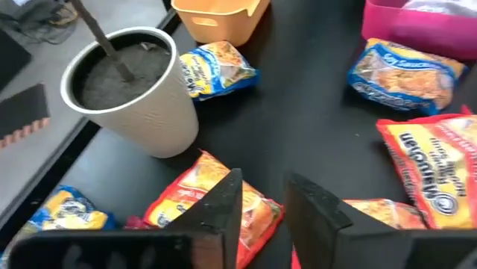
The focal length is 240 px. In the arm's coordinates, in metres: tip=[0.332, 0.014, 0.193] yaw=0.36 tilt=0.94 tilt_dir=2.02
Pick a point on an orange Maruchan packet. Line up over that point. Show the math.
Orange Maruchan packet: at (431, 142)
Going straight down, the gripper lands at: (272, 248)
Offset right in the picture ≈ 0.185 m
Offset up in the picture ≈ 0.097 m
Picture right, in the arm's axes = (cos(yaw), sin(yaw)) = (cos(0.36), sin(0.36)) = (0.936, 0.352)
Picture up, in the arm's axes = (-sin(yaw), cos(yaw)) = (-0.352, 0.936)
Move = offset right * picture right + offset up * picture up = 0.185 * (0.936, 0.352) + 0.097 * (-0.352, 0.936) = (0.139, 0.156) m
Goal = tip + move = (0.332, 0.014) + (0.139, 0.156) = (0.471, 0.170) m
Length of the move = sqrt(0.139^2 + 0.156^2) = 0.209 m
Lined up already (within 0.02 m)? 0.209 >= 0.02, so no
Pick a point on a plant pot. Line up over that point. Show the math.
Plant pot: at (154, 119)
Going straight down, the gripper lands at: (272, 248)
Offset right in the picture ≈ -0.117 m
Offset up in the picture ≈ 0.117 m
Picture right, in the arm's axes = (cos(yaw), sin(yaw)) = (cos(0.36), sin(0.36)) = (0.936, 0.352)
Picture up, in the arm's axes = (-sin(yaw), cos(yaw)) = (-0.352, 0.936)
Move = offset right * picture right + offset up * picture up = -0.117 * (0.936, 0.352) + 0.117 * (-0.352, 0.936) = (-0.151, 0.068) m
Goal = tip + move = (0.332, 0.014) + (-0.151, 0.068) = (0.181, 0.082) m
Length of the move = sqrt((-0.151)^2 + 0.068^2) = 0.166 m
Lined up already (within 0.02 m)? 0.166 >= 0.02, so no
